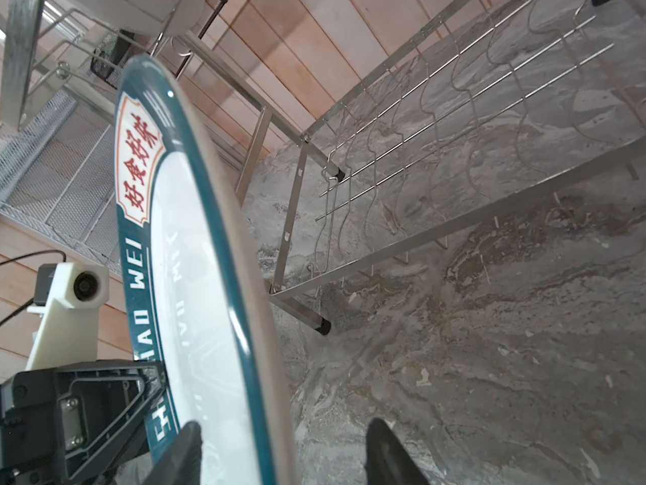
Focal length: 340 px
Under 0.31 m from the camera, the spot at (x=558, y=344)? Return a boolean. true
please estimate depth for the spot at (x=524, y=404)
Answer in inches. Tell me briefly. From the lens, the spot at (x=524, y=404) is about 8.9 in away.
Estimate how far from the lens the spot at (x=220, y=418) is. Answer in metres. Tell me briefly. From the viewpoint of this photo, the spot at (x=220, y=418) is 0.139 m away.
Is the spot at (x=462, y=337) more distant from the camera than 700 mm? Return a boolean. false
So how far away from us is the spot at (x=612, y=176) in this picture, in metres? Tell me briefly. Relative to the camera, the spot at (x=612, y=176) sits at a depth of 0.260 m.
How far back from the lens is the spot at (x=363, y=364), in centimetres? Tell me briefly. The depth of the spot at (x=363, y=364) is 32.4 cm.
